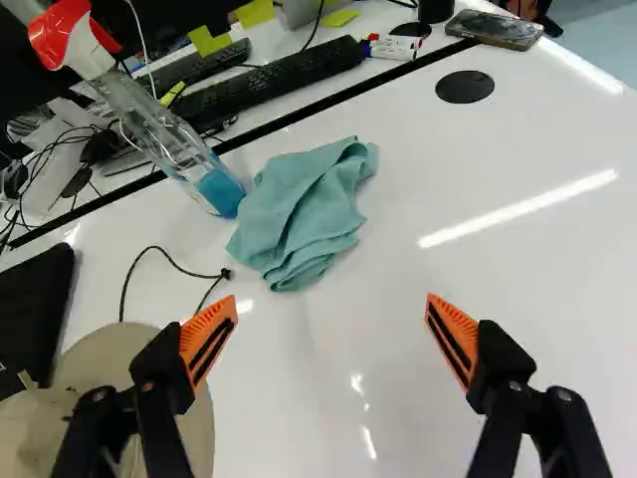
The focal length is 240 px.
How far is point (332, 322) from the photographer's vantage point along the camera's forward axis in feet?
0.904

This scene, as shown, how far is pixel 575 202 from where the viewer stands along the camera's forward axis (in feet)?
0.890

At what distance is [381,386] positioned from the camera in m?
0.235

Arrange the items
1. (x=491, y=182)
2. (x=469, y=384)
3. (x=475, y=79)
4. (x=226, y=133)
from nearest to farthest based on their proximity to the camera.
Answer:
(x=469, y=384)
(x=491, y=182)
(x=475, y=79)
(x=226, y=133)

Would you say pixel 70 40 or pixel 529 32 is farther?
pixel 529 32

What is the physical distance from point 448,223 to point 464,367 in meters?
0.210

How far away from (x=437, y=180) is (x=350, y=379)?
27.7 cm

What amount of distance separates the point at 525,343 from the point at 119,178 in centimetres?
74.8

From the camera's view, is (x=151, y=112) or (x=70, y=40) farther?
(x=151, y=112)

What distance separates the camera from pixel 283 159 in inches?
14.83

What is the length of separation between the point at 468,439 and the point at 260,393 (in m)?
0.203

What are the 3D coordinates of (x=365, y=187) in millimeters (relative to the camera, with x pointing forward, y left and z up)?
(353, -57, 89)

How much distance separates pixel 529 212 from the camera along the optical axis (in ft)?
0.916

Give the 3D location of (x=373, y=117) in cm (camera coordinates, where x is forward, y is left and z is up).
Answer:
(42.0, -8.2, 23.1)

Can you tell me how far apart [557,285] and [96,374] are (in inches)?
22.25

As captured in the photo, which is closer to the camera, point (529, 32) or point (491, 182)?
point (491, 182)

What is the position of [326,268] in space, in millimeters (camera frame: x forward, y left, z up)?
(309, 0, -27)

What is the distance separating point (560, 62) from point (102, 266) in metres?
0.856

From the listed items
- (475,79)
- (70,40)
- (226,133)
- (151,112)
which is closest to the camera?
(70,40)

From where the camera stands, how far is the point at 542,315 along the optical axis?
23.0 centimetres

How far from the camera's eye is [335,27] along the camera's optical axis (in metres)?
0.594

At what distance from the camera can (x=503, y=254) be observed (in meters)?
0.265

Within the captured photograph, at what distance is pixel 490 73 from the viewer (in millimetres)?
400
